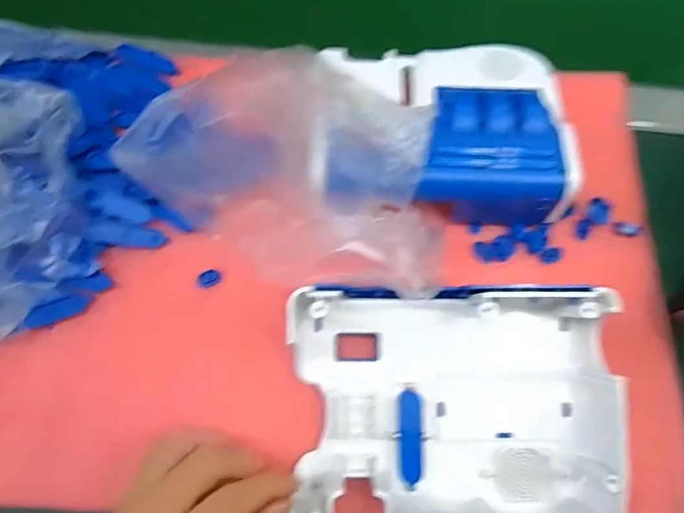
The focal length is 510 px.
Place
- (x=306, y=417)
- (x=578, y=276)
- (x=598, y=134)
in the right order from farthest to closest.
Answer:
(x=598, y=134) > (x=578, y=276) > (x=306, y=417)

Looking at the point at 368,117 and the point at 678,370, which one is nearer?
the point at 368,117

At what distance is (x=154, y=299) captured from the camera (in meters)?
0.361

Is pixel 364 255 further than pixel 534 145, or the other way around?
pixel 534 145

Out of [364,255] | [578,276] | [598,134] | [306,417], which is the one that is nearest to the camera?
[364,255]

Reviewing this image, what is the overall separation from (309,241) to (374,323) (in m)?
0.070

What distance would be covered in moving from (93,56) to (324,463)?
0.357m

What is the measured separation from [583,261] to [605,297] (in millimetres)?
88

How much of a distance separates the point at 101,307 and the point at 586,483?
1.077 ft

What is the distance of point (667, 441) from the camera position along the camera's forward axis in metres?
0.328

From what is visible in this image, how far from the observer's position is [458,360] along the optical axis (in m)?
0.324

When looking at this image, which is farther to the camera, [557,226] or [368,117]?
[557,226]

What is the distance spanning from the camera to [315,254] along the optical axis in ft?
1.134

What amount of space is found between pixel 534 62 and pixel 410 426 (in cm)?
27.6

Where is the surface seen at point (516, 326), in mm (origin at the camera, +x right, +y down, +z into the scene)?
(112, 45, 327)

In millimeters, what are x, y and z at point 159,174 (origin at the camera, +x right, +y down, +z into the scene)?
(-117, -52, 326)

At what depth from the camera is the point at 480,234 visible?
37.6 cm

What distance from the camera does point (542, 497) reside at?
11.86 inches

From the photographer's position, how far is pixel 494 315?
0.328m

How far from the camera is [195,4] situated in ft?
3.596

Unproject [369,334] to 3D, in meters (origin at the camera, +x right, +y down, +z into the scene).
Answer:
(0.018, 0.050, 0.329)

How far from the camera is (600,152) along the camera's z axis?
40.1cm

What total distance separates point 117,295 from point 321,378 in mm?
155
